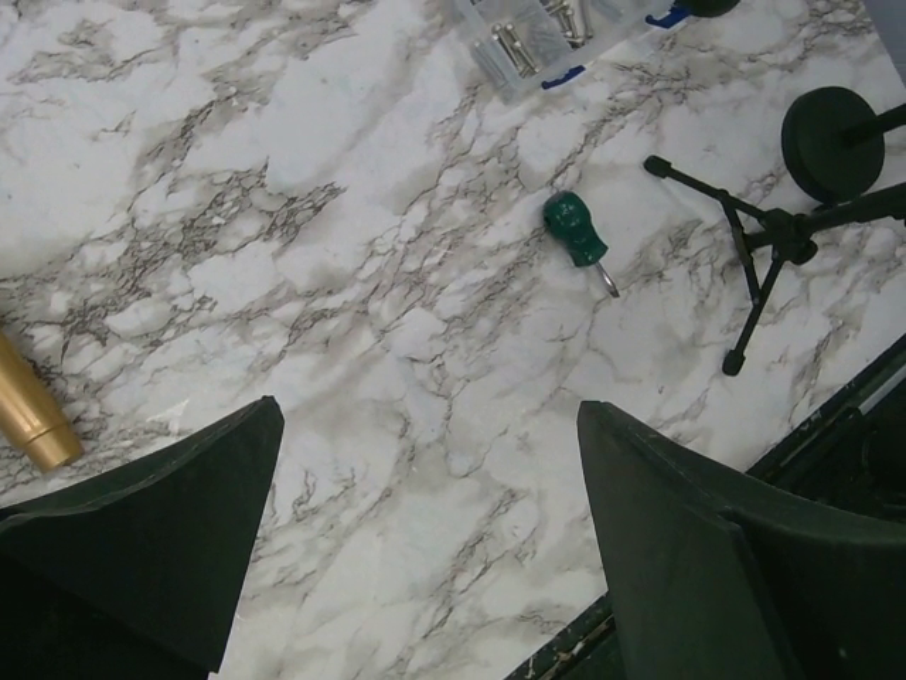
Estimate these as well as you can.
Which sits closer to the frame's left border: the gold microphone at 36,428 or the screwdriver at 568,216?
the gold microphone

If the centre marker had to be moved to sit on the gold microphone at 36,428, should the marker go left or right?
left

